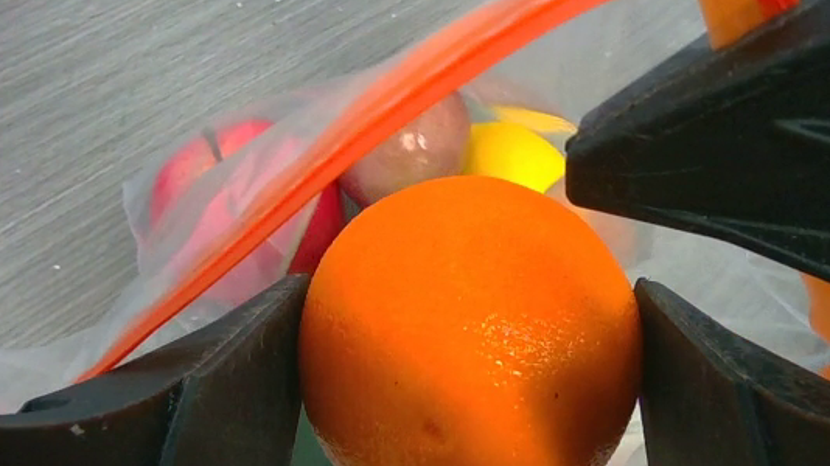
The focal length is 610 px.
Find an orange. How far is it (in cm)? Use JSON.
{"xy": [470, 337], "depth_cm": 10.7}
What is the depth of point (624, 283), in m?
0.126
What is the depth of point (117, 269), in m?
0.283
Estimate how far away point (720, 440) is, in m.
0.089
